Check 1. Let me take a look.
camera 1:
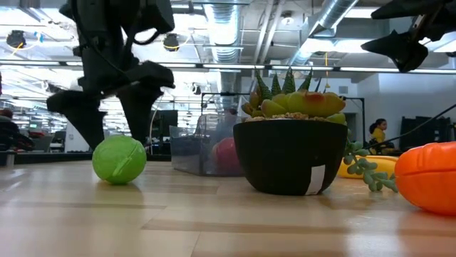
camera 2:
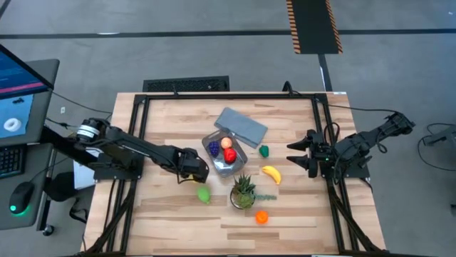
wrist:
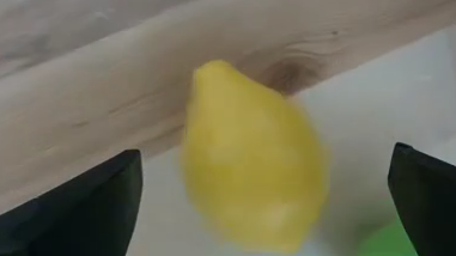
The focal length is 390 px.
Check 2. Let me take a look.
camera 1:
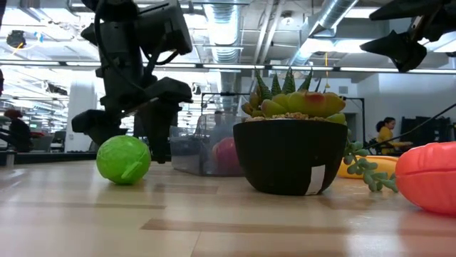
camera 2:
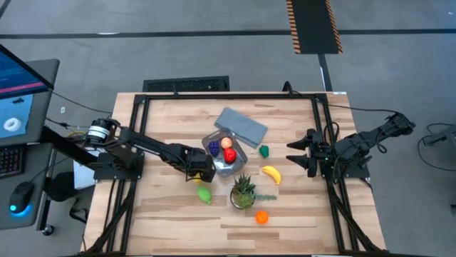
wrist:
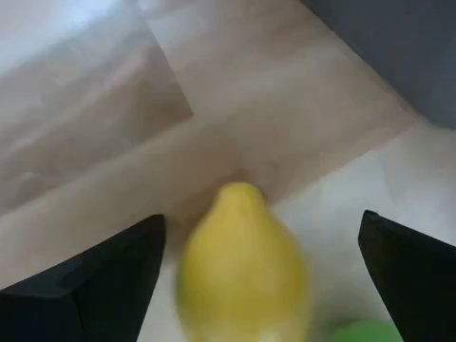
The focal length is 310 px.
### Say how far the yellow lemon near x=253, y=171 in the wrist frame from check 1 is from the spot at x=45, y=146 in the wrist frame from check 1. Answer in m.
0.072 metres

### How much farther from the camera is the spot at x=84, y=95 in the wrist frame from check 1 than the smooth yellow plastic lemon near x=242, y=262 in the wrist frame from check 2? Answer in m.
0.029 metres

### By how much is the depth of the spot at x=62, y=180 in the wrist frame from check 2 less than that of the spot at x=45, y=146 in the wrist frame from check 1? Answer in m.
0.032 metres

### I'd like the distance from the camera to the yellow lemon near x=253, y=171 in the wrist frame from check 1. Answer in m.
0.105 metres

